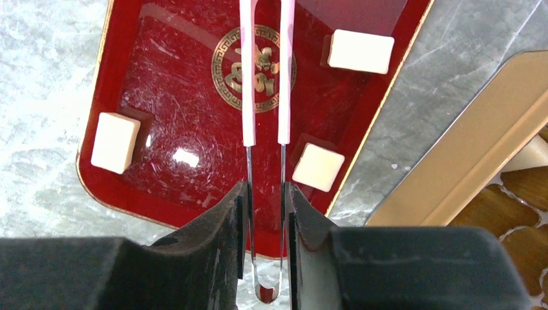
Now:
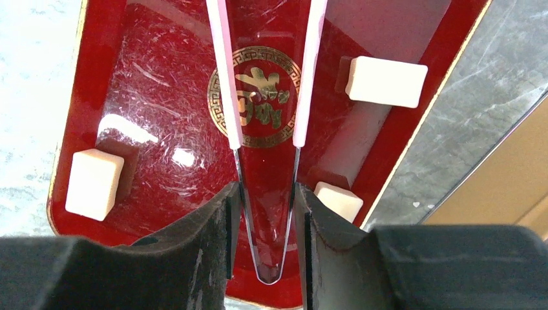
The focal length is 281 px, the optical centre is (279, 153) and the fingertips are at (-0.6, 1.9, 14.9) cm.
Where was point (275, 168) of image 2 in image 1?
[269, 130]
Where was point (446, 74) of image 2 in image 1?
[409, 44]
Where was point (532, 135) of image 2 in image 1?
[490, 104]
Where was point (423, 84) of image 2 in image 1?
[391, 54]
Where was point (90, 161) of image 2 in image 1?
[113, 121]
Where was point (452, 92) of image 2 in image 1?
[420, 64]
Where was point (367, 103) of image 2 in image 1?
[345, 70]
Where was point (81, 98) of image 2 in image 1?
[107, 68]
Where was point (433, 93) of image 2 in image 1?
[400, 61]
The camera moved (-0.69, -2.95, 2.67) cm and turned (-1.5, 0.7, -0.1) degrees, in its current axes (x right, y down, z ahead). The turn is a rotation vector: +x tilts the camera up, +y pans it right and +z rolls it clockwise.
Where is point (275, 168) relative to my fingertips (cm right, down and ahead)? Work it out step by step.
Match in image 1: (269, 130)
Lens distortion: small
Without the rotation = (269, 130) rotated by (1.5, -0.7, 0.1) degrees = (266, 123)
Parallax in y = 123 − 168 = -45 px
Pixels from centre = 123 − 153 = -30 px
Depth = (focal length × move down − pixels from centre × move ahead) / parallax = (281 × (-2.95) − (-30) × 2.67) / (-45) = (-828.95 − (-80.1)) / (-45) = -748.85 / (-45) = 16.6 cm
Right of the camera = (x − centre x) × depth / focal length = (275 − 279) × 16.6 / 281 = -0.2 cm
Down from the camera = (y − centre y) × depth / focal length = (168 − 153) × 16.6 / 281 = 0.9 cm
From the fingertips = (right, down, depth) − fingertips = (-0.2, 0.9, 16.6) − (-0.6, 1.9, 14.9) = (0.4, -1.0, 1.7) cm
Would the fingertips close on that exact spot? no
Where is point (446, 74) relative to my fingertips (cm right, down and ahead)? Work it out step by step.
Match in image 1: (409, 44)
Lens distortion: small
Without the rotation = (409, 44) rotated by (1.5, -0.7, 0.1) degrees = (406, 36)
Parallax in x = 406 − 446 = -40 px
Pixels from centre = 406 − 279 = 127 px
Depth = (focal length × move right − pixels from centre × move ahead) / parallax = (281 × (-0.69) − 127 × 2.67) / (-40) = (-193.89 − 339.09) / (-40) = -532.98 / (-40) = 13.3 cm
Right of the camera = (x − centre x) × depth / focal length = (446 − 279) × 13.3 / 281 = 7.9 cm
Down from the camera = (y − centre y) × depth / focal length = (74 − 153) × 13.3 / 281 = -3.7 cm
From the fingertips = (right, down, depth) − fingertips = (7.9, -3.7, 13.3) − (-0.6, 1.9, 14.9) = (8.5, -5.6, -1.6) cm
Would the fingertips close on that exact spot? no
